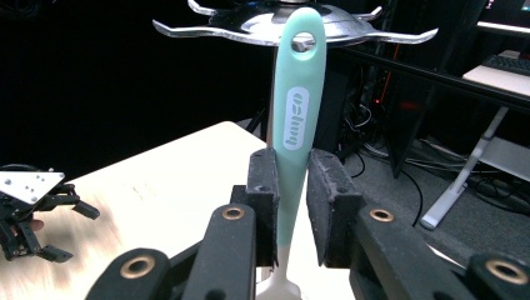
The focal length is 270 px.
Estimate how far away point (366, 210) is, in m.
0.07
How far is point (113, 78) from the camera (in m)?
1.12
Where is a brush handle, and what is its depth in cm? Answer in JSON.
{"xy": [300, 65], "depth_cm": 8.3}
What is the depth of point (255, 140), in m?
0.72
